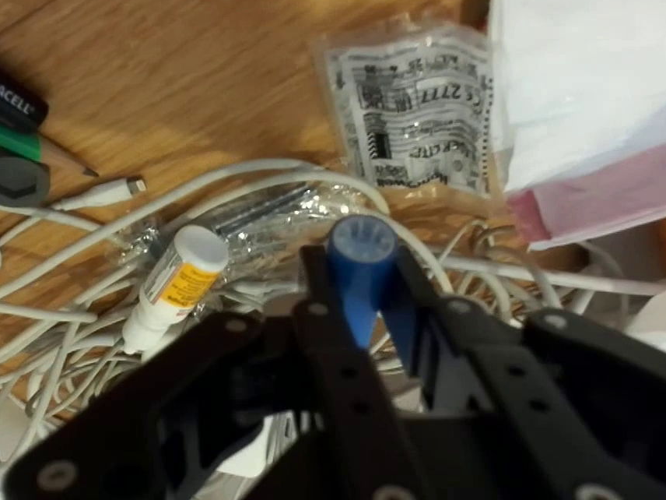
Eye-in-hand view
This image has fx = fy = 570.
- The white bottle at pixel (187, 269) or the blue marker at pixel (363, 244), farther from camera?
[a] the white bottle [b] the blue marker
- [a] the white bottle
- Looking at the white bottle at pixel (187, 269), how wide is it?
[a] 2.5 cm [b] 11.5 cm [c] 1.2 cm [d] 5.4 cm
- [a] 2.5 cm
